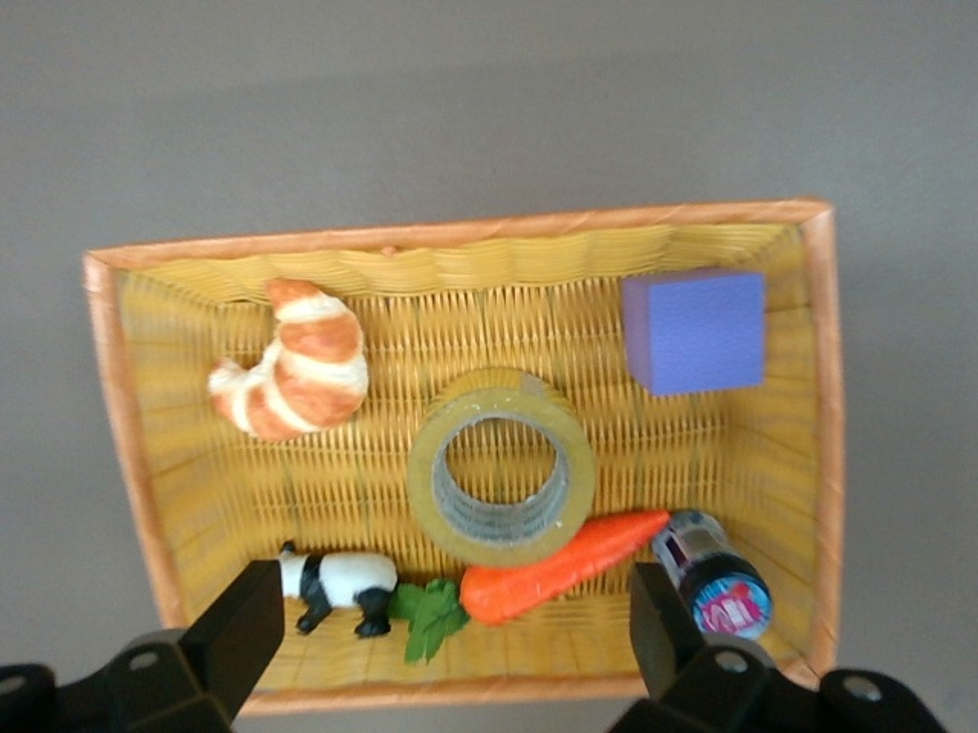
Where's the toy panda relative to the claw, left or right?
Confirmed: left.
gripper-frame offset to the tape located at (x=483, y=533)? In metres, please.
Measured from the fingertips in the end effector's frame, the tape located at (x=483, y=533) lies 0.004 m to the right, 0.053 m down and 0.194 m forward.
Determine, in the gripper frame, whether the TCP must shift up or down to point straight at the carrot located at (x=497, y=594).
In the gripper's frame, the vertical direction toward the carrot located at (x=497, y=594) is down.
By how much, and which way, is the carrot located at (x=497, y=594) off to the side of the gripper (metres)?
That's 0.012 m to the right.
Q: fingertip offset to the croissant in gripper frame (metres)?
0.094 m to the left, 0.040 m up and 0.172 m forward to get there.
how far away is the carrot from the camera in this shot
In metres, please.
Depth: 0.374 m.
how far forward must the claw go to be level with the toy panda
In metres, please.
0.204 m ahead.
